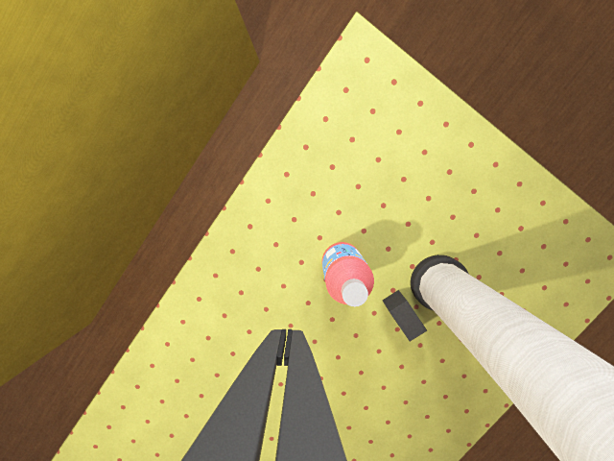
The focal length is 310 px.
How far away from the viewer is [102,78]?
0.535 meters

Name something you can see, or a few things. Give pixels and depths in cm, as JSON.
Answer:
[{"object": "box", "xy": [404, 315], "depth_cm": 46.8}, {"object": "bottle", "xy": [346, 274], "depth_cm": 38.1}]

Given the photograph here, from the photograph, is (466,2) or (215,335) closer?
(215,335)

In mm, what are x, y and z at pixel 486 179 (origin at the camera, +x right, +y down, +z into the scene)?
(278, -79, 476)

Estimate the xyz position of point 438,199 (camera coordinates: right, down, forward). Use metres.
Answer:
(0.206, -0.049, 0.481)

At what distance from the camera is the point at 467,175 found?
475mm

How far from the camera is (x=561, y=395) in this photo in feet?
0.674

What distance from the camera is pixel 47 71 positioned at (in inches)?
17.26

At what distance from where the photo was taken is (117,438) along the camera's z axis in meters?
0.557

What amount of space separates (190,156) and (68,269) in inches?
20.84

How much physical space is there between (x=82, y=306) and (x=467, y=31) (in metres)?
1.752

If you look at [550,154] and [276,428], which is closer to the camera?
[276,428]

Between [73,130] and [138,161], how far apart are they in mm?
279

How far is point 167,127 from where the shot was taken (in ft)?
2.784

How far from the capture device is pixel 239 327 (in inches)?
20.43

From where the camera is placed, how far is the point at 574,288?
509 mm

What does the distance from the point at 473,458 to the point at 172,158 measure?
188.9cm

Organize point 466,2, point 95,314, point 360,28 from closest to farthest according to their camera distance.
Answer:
point 360,28 → point 466,2 → point 95,314
